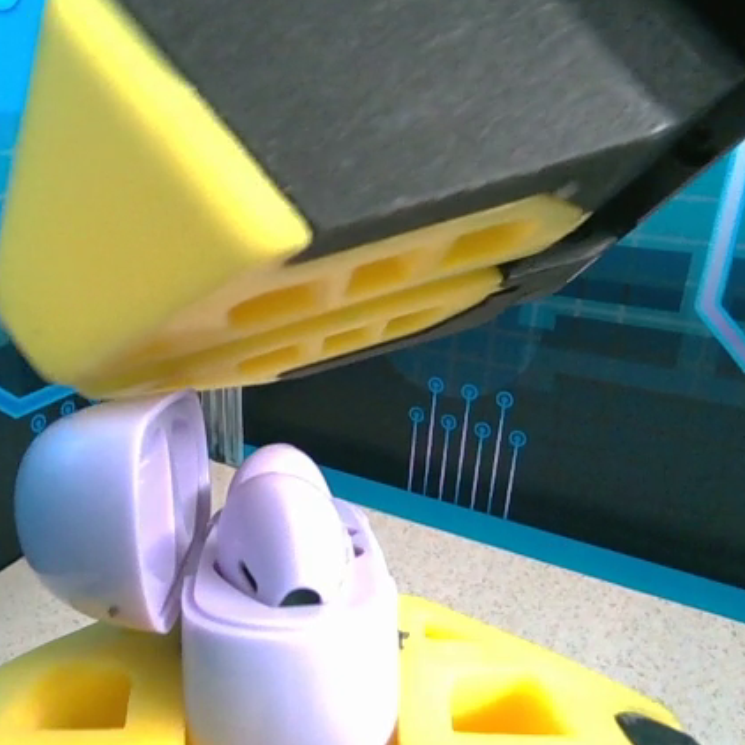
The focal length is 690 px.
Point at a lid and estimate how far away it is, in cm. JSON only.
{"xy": [113, 481], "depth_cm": 5.7}
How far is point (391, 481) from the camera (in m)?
0.802
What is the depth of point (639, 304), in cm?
60.1
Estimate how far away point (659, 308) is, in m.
0.594
